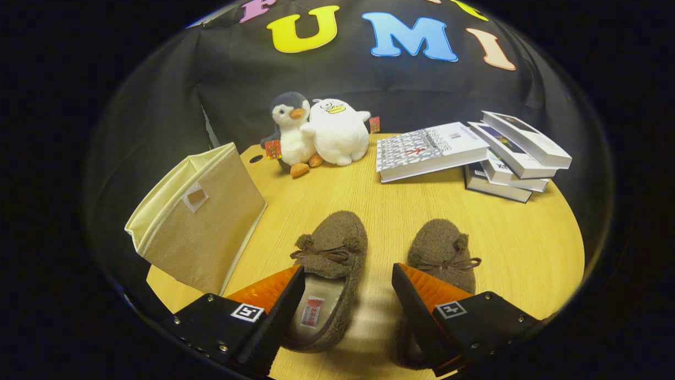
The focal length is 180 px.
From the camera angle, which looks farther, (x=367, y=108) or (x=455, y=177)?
(x=367, y=108)

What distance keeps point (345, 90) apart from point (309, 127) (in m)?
0.35

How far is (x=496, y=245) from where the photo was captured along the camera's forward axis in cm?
18.5

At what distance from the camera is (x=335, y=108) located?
1.335 ft

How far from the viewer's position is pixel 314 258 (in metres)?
0.18

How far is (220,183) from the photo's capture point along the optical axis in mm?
248

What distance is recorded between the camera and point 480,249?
19.2cm

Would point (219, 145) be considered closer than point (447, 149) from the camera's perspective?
No

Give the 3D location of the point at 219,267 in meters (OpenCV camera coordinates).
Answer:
(-0.199, 0.144, 0.227)

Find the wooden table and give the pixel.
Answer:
(502, 235)

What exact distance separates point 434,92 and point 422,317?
0.77 meters

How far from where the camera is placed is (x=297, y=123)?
0.39 metres

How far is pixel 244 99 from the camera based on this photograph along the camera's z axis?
2.116 feet

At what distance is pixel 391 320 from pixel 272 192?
390mm

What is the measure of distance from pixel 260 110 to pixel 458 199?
823 millimetres

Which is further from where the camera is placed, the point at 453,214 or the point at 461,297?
the point at 453,214

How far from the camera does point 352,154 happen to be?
0.44m

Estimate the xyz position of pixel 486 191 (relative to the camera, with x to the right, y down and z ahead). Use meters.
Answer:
(0.301, -0.001, 0.275)

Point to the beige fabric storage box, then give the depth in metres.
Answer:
(203, 224), 0.210 metres
